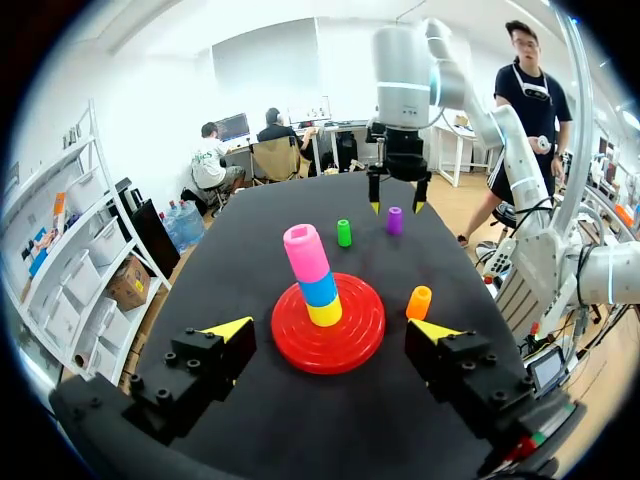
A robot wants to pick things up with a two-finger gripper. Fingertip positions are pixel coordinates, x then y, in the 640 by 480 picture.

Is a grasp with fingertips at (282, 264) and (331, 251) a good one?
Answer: Yes

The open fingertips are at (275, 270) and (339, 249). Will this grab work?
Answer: Yes

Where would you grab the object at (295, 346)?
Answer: [[280, 264], [334, 252]]

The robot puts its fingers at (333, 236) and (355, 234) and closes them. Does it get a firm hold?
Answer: Yes

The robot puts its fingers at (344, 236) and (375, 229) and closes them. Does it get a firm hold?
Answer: No

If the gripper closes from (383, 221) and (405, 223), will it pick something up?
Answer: Yes

